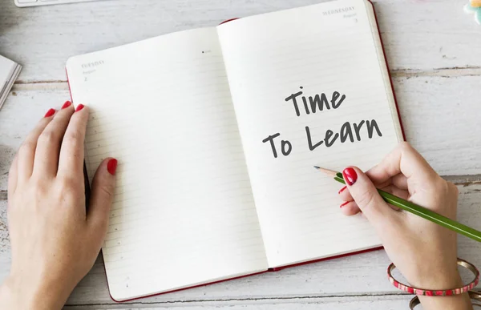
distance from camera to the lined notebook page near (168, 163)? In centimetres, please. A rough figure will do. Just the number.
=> 60
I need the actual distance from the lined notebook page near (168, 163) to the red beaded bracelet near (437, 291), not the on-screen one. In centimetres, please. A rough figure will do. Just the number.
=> 24
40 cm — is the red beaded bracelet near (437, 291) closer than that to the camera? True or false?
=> False
